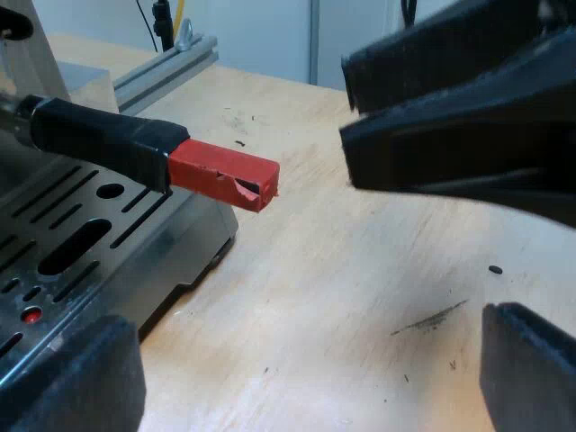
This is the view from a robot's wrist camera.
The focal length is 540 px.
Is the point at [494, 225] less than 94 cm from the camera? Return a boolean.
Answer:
True
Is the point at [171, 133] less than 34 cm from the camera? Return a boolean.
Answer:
True
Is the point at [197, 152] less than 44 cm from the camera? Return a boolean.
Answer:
True
